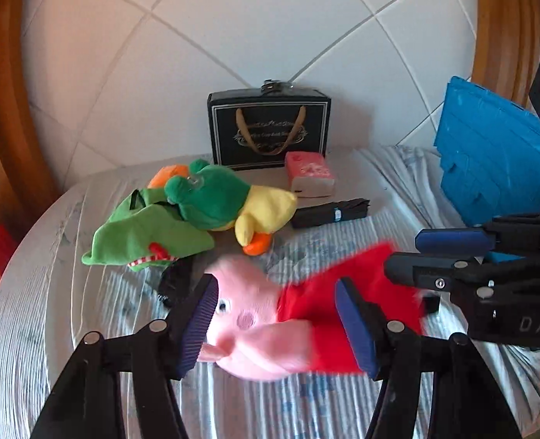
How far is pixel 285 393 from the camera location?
22.1cm

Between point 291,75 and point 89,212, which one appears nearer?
point 89,212

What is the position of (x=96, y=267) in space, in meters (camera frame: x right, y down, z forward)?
(-0.309, 0.086, 0.337)

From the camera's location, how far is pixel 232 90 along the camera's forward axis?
1.775 feet

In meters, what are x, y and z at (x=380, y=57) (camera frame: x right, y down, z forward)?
(0.324, -0.478, 0.528)

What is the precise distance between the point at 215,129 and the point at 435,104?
0.770 m

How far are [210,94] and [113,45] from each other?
1.051ft

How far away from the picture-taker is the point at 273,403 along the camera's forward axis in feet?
0.693

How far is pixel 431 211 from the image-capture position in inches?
17.21

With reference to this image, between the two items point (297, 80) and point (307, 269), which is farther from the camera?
point (297, 80)

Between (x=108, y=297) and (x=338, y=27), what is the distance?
31.08 inches

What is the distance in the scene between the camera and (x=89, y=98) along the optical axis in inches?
18.15

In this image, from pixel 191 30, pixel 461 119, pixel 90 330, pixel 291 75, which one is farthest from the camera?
pixel 291 75

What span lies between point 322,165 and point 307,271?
24.5cm

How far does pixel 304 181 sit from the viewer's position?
18.37 inches

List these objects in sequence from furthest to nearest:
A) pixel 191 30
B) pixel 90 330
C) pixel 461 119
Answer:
pixel 191 30 → pixel 461 119 → pixel 90 330

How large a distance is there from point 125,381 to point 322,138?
614mm

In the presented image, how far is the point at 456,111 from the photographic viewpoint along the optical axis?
37.8 cm

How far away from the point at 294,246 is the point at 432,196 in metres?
0.368

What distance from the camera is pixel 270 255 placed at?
37.8 cm

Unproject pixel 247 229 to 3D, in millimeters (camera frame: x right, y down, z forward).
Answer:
(-32, 14, 344)

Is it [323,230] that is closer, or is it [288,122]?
[323,230]

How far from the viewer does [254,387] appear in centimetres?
22.6
